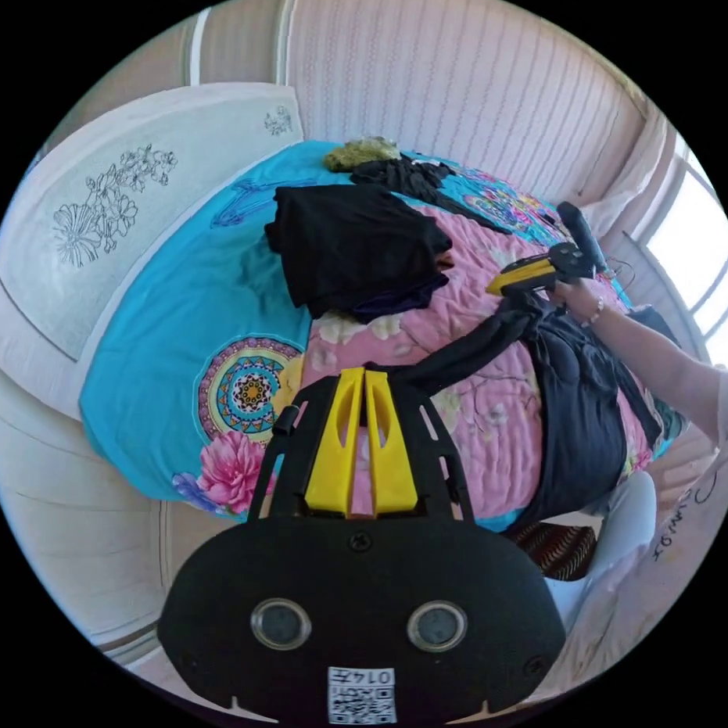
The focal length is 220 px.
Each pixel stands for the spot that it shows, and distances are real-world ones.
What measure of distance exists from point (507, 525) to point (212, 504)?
0.571 m

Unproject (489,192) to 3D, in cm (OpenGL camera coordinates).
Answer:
(80.8, 111.6, -102.9)

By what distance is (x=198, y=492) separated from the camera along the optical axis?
0.277 m

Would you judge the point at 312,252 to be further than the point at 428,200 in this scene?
No

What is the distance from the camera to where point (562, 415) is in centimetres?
36.7

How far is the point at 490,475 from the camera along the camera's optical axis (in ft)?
1.042

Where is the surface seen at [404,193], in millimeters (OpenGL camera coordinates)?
(168, 720, -760)

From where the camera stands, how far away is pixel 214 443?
30.1 cm

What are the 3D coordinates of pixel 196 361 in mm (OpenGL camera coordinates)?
(-326, 6, -357)

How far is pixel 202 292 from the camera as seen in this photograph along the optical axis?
0.428m

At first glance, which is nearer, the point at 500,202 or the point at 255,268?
the point at 255,268

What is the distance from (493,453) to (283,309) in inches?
19.37

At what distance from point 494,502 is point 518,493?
0.060m

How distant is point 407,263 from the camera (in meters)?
0.383

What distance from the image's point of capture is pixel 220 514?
0.971 ft

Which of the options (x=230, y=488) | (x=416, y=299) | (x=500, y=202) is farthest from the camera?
(x=500, y=202)

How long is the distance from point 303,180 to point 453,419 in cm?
112.6

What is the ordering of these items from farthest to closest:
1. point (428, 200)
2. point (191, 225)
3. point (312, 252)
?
point (428, 200)
point (191, 225)
point (312, 252)

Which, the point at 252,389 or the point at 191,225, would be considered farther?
the point at 191,225

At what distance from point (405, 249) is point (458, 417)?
0.316m

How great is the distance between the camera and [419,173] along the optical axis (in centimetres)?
85.4

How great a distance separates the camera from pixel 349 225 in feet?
1.270

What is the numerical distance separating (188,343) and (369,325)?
37.5cm
